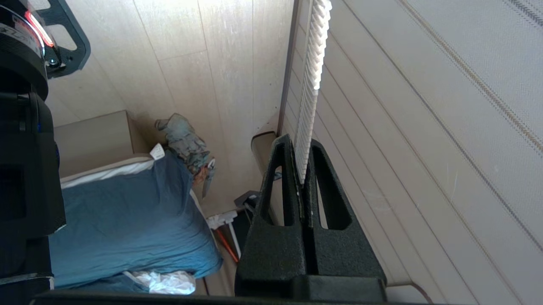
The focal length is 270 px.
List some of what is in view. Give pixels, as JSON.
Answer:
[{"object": "white comb", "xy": [309, 64]}]

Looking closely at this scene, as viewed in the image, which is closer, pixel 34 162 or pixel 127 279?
pixel 34 162

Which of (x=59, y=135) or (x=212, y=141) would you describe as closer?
(x=59, y=135)

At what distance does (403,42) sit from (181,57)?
806 millimetres

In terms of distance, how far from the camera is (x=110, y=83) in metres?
1.047

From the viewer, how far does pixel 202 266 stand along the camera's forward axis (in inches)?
67.92

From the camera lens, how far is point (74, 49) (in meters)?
0.318

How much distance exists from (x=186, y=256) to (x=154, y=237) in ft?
1.443

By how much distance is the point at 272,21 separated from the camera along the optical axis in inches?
43.09

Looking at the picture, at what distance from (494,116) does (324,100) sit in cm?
63.9

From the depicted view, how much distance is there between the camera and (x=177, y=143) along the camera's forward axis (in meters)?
1.463

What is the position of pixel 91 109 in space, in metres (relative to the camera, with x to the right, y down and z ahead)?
(-0.750, -0.180, 1.116)

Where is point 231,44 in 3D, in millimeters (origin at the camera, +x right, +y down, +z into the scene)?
(-172, -444, 1109)

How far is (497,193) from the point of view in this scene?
525mm

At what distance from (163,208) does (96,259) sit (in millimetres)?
334

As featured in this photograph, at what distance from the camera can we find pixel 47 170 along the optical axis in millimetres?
222

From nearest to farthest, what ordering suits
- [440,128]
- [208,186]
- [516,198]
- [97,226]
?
[516,198], [440,128], [97,226], [208,186]

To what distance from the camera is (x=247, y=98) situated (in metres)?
1.405
